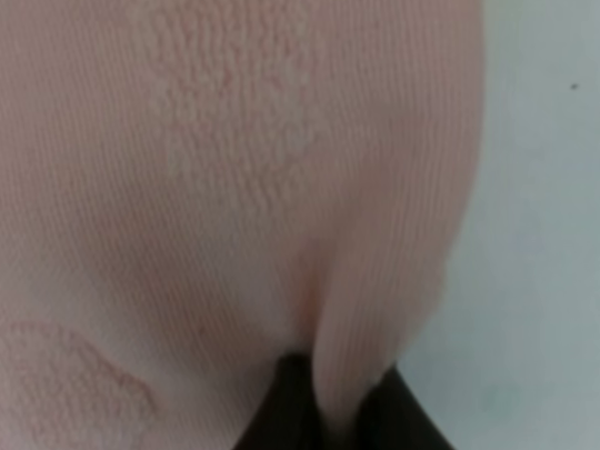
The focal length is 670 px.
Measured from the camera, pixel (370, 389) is 10.5 cm away.
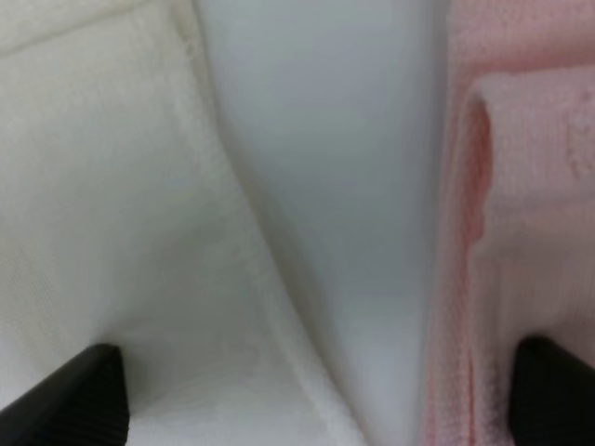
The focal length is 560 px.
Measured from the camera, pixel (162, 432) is 12.7 cm away.
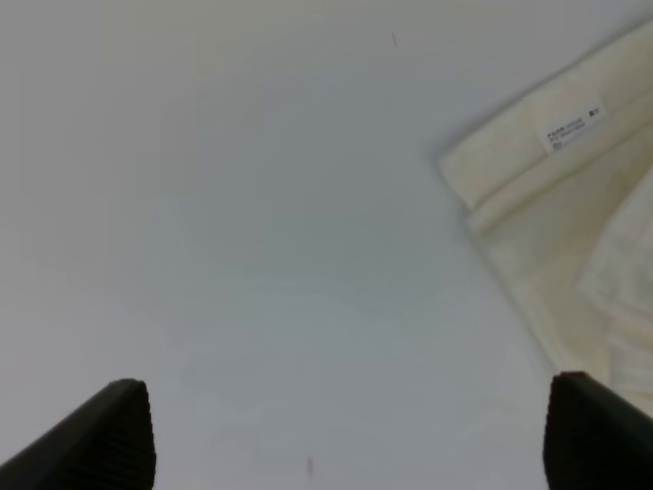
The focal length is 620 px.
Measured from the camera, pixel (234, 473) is 28.5 cm away.
